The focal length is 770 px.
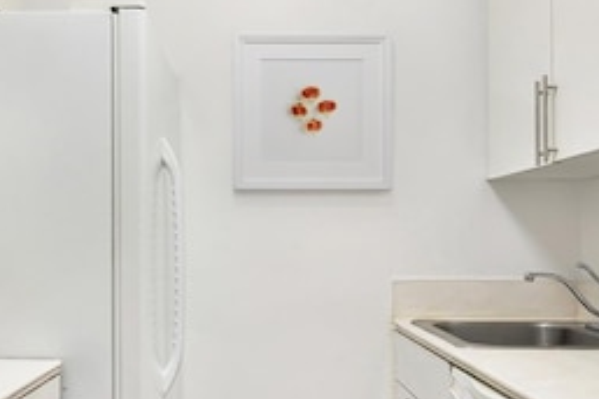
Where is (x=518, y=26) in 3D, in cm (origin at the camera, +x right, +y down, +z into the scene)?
(62, -49, 232)

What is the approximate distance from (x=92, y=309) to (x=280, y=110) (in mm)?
1100

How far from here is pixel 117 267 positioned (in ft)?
5.64

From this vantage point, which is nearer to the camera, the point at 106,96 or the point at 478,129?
the point at 106,96

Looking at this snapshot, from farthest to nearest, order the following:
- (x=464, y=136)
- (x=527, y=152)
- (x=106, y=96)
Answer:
(x=464, y=136), (x=527, y=152), (x=106, y=96)

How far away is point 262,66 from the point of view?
8.49ft

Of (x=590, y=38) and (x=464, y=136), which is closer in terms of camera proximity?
(x=590, y=38)

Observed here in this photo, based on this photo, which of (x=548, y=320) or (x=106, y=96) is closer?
(x=106, y=96)

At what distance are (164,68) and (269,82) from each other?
22.3 inches

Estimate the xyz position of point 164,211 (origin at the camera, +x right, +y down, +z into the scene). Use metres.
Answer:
(-0.36, 0.03, 2.01)

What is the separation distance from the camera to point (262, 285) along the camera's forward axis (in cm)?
254

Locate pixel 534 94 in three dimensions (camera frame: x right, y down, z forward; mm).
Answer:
(625, -274, 2147)

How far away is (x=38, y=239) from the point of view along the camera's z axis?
5.64 ft

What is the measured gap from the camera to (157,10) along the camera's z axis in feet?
8.51

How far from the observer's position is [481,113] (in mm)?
2650

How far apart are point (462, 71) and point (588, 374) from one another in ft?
4.56

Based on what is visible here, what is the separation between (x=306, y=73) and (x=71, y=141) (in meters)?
1.06

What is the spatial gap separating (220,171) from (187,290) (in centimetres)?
41

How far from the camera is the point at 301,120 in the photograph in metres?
2.58

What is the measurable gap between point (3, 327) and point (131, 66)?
0.66 m

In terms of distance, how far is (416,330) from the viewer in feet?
7.37

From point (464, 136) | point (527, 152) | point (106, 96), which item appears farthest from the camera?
point (464, 136)

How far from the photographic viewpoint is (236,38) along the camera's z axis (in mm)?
2593
